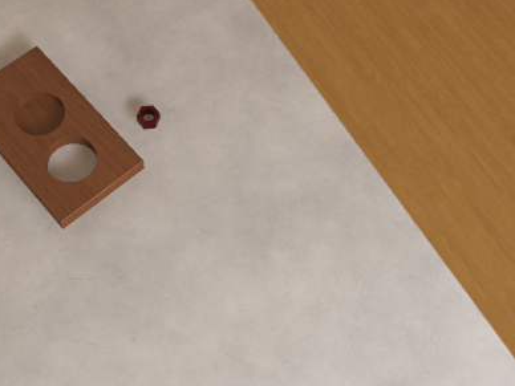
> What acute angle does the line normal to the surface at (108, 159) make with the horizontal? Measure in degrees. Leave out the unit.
90
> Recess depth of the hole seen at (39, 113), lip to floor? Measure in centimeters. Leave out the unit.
0.8
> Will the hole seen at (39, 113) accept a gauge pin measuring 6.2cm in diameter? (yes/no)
no
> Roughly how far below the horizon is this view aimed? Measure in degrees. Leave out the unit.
66
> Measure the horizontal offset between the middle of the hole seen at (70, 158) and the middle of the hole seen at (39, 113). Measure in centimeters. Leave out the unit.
4.6
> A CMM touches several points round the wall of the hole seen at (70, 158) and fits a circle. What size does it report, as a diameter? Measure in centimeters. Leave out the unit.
3.8
